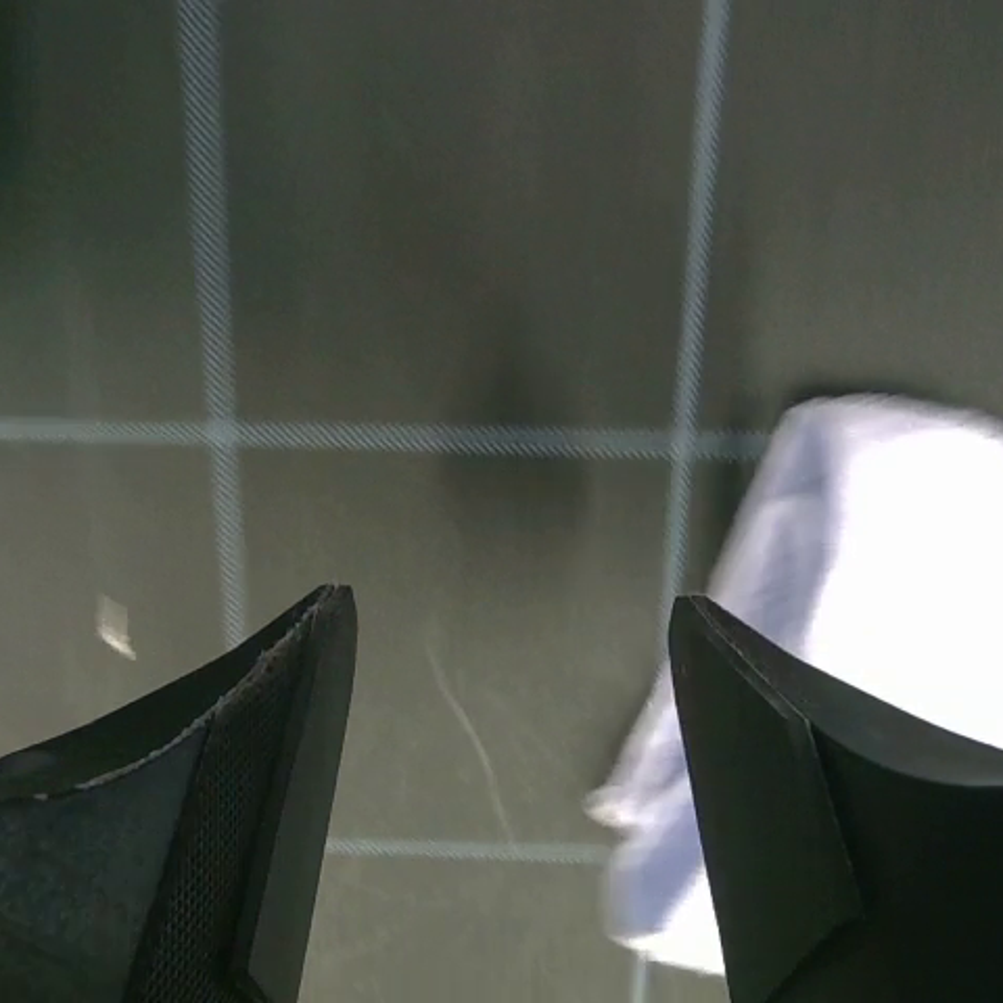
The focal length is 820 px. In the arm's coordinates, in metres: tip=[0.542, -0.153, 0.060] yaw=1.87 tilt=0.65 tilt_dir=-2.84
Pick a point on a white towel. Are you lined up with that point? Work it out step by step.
White towel: pixel (935, 554)
Spot straight below the gripper: (513, 544)
Error right in the image ≈ 0.097 m
Error up in the image ≈ -0.002 m
Image right, in the arm's axes = (cos(yaw), sin(yaw)) = (cos(1.87), sin(1.87)) = (-0.295, 0.956)
Image up, in the arm's axes = (-sin(yaw), cos(yaw)) = (-0.956, -0.295)
Move = error right × image right + error up × image up = 0.097 × (-0.295, 0.956) + (-0.002) × (-0.956, -0.295) = (-0.027, 0.093) m
Target = tip + move = (0.542, -0.153) + (-0.027, 0.093) = (0.515, -0.060) m
Distance to move = √((-0.027)² + 0.093²) = 0.097 m
Lined up (within 0.02 m)? 0.097 ≥ 0.02, so no
